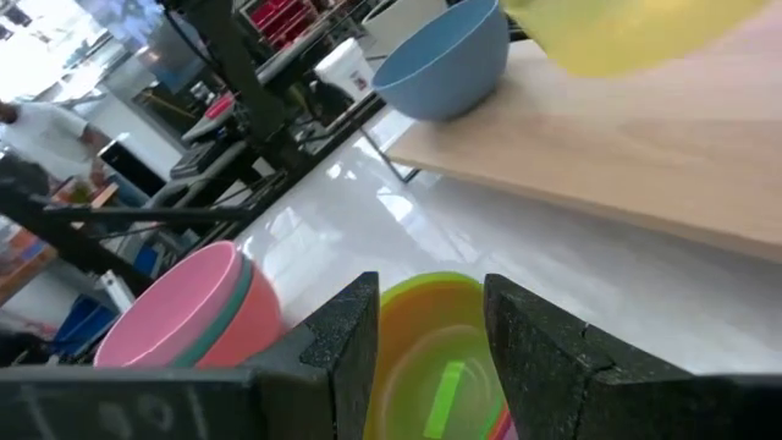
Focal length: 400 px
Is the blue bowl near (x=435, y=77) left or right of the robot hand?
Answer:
right
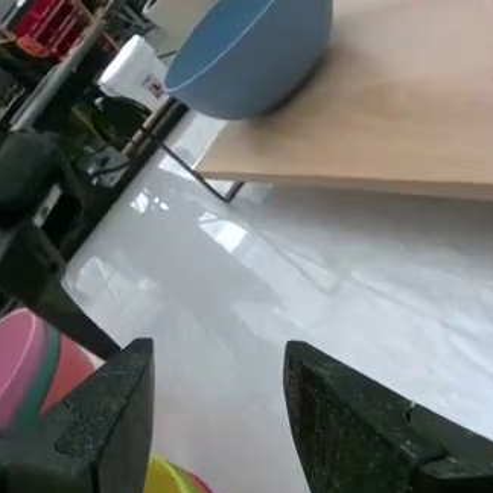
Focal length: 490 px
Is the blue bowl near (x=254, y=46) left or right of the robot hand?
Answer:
right
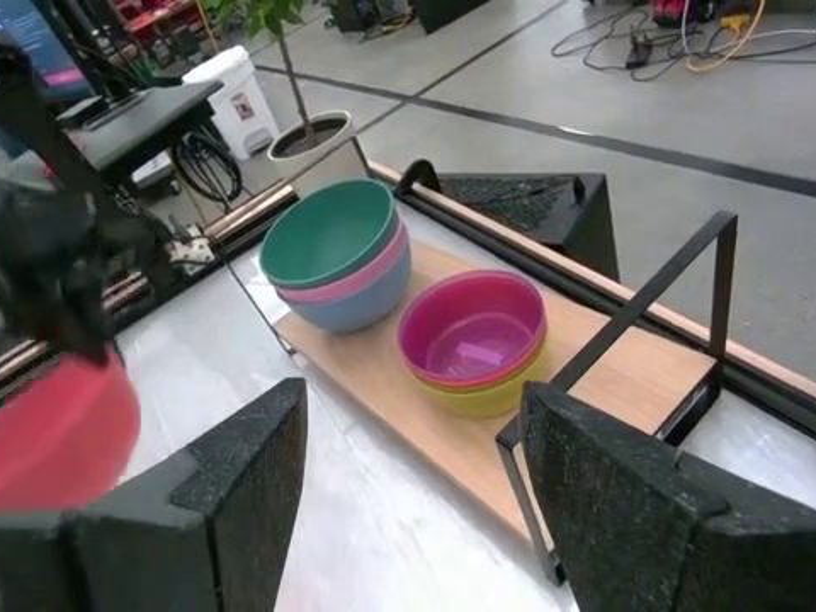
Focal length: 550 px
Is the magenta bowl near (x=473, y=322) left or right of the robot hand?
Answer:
right
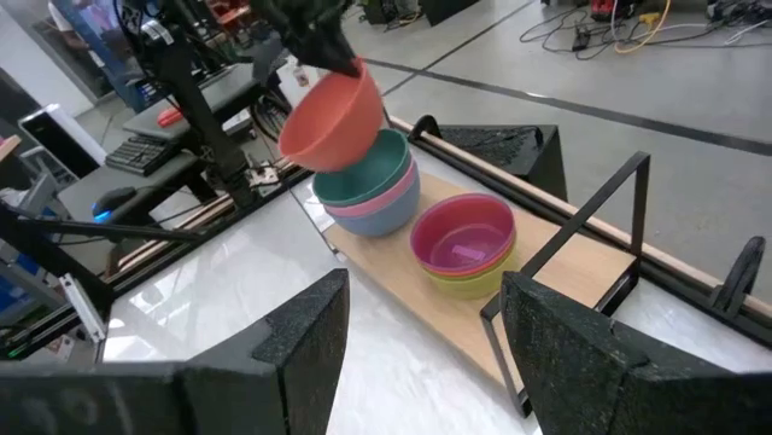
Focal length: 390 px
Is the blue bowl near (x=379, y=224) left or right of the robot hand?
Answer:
left
